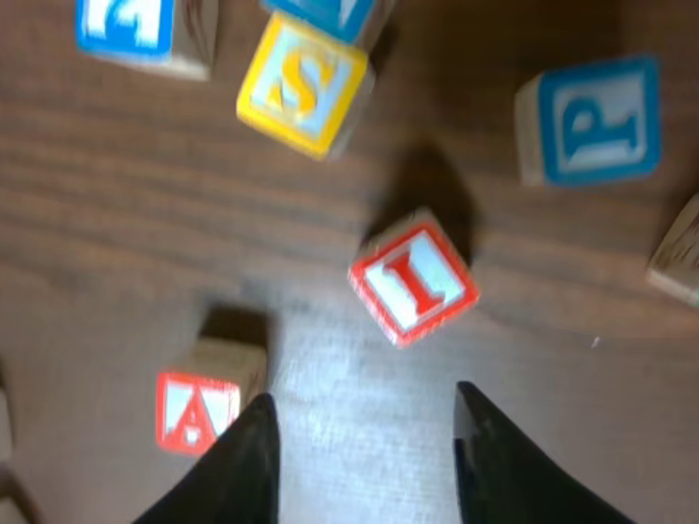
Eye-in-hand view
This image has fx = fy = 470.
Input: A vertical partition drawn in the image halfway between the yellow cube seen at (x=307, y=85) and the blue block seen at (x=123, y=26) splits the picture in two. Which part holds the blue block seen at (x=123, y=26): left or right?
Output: Left.
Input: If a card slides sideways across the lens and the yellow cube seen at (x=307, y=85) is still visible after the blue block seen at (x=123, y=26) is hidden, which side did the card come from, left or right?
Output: Left.
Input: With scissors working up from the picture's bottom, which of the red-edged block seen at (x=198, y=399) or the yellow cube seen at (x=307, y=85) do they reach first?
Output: The red-edged block.
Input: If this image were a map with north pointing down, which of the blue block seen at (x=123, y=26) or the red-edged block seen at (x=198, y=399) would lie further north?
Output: The red-edged block.
